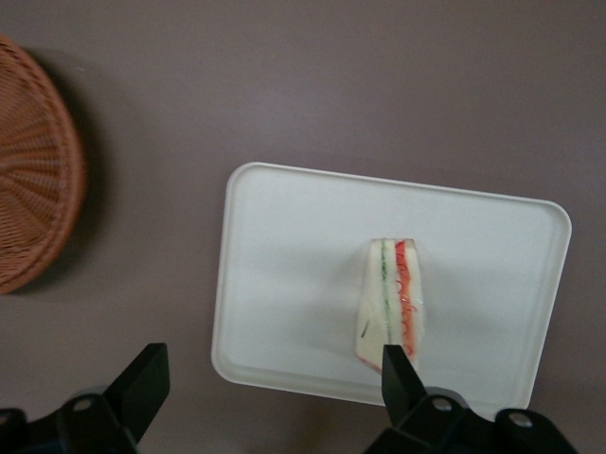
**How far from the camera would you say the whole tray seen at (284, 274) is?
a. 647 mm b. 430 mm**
b. 430 mm

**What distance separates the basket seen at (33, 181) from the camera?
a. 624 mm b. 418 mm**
b. 418 mm

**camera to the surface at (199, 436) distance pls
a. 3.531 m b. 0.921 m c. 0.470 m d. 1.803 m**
c. 0.470 m

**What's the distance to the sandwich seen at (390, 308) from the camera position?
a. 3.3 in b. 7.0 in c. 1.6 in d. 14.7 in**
d. 14.7 in

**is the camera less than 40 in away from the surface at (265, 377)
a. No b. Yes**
b. Yes

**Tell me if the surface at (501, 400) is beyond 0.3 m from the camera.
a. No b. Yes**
b. Yes

